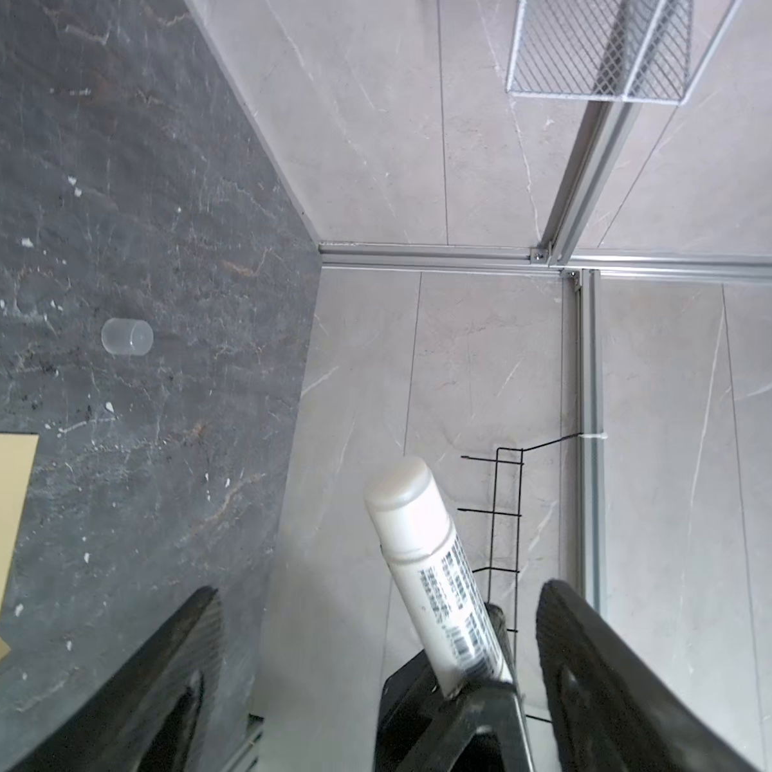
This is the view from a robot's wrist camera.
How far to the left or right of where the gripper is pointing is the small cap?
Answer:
Left: 18.6 cm
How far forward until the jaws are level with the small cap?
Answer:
23.7 cm
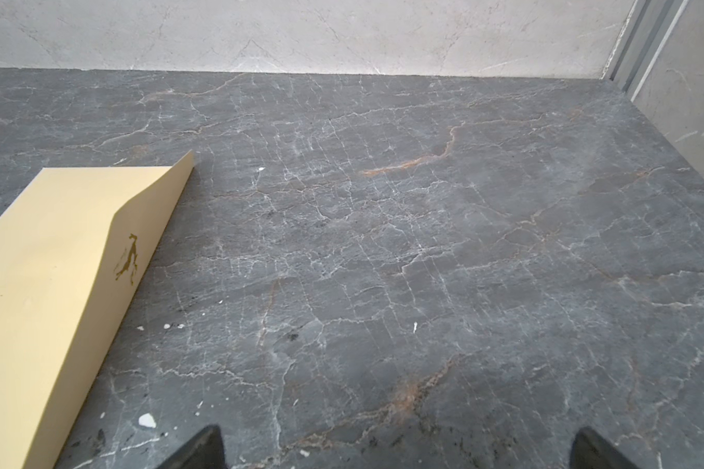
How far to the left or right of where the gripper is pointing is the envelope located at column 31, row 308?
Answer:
Left: 20.3 cm
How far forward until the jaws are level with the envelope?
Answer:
9.9 cm
